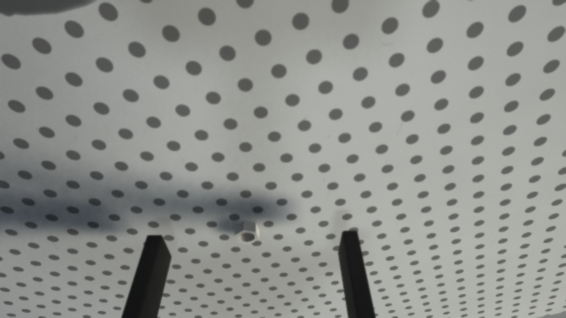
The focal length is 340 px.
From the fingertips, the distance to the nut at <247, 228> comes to 9 millimeters.
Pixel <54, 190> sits 80 millimeters from the gripper's fingertips.
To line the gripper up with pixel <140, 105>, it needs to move 33 millimeters to the left.
